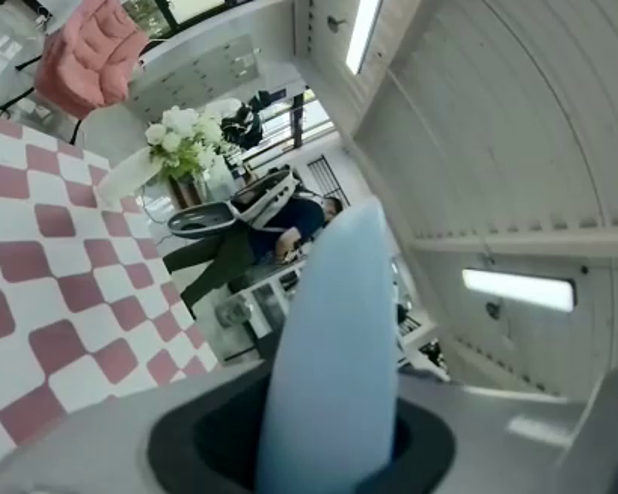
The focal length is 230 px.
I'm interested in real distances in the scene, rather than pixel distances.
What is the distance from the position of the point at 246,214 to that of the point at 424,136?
2.19 meters

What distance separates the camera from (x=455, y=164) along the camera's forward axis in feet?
6.80

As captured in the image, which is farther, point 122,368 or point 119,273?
point 119,273

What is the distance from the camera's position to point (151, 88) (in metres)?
2.09

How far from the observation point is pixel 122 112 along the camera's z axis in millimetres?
1982

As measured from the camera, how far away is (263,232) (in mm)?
1327

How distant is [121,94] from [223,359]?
233.8 cm

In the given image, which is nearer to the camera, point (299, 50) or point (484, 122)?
point (484, 122)

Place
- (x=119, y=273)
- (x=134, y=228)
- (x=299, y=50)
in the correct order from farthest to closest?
(x=299, y=50), (x=134, y=228), (x=119, y=273)

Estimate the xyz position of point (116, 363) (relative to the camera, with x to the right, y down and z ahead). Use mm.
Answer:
(-330, 205, 290)

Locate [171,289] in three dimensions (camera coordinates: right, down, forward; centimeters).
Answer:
(-38.2, 12.0, 56.1)

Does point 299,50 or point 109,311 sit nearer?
point 109,311

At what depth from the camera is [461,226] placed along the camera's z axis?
7.990 feet

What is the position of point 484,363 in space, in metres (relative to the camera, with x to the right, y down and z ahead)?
(2.655, 1.720, 2.760)

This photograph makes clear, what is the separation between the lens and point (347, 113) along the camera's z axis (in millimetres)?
3355

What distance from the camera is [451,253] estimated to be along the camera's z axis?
2.80m

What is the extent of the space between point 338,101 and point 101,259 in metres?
3.96

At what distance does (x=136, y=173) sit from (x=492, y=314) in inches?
108.79

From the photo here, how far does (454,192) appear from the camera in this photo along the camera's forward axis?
2.30m

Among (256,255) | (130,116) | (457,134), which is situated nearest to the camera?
(256,255)

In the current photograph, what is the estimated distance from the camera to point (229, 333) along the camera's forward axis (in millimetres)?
2356

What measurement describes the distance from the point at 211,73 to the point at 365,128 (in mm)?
2300

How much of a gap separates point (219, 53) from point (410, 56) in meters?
2.23
